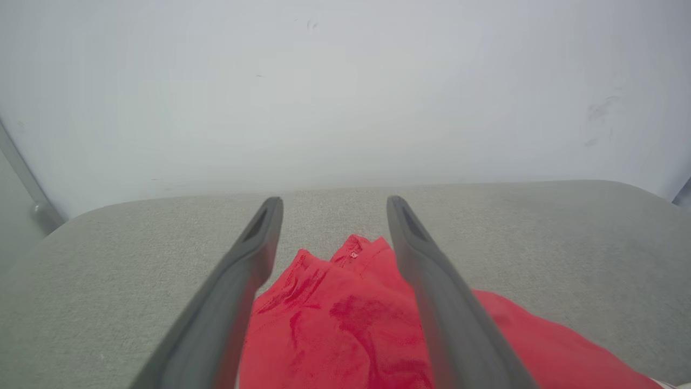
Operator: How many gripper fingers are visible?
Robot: There are two gripper fingers visible.
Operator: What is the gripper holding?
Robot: The gripper isn't holding anything between its open fingers.
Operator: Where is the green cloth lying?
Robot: The cloth is red, not green; it's on the grey surface.
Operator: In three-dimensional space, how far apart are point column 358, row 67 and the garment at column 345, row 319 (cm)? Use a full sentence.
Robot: The 3D distance between point column 358, row 67 and the garment at column 345, row 319 comes to 47.3 cm.
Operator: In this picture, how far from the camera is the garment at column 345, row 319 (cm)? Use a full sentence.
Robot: The camera sees the garment at column 345, row 319 at a depth of 21.5 cm.
